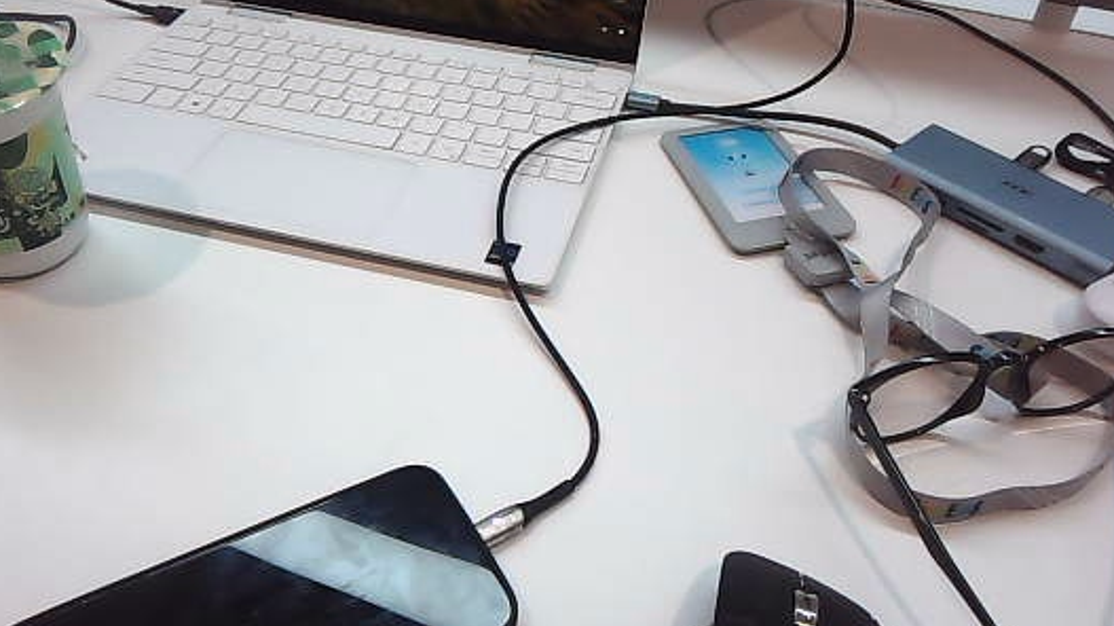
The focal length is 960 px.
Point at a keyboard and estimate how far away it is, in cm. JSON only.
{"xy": [394, 94], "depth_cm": 57.1}
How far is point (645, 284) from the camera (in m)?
0.462
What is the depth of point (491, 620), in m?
0.324
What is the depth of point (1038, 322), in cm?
44.5
